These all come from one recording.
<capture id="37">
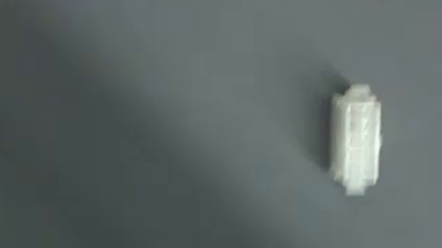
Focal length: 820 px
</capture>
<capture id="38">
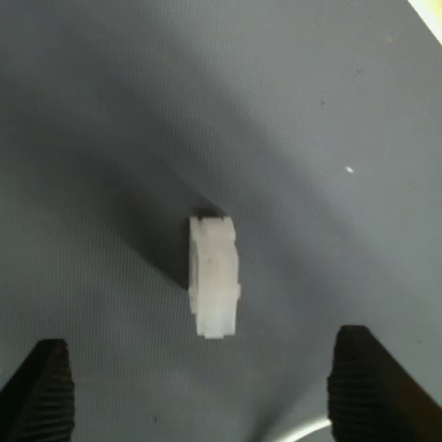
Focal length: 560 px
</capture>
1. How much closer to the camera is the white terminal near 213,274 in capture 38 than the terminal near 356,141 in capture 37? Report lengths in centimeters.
10.4
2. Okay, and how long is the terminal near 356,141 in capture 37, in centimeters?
3.3
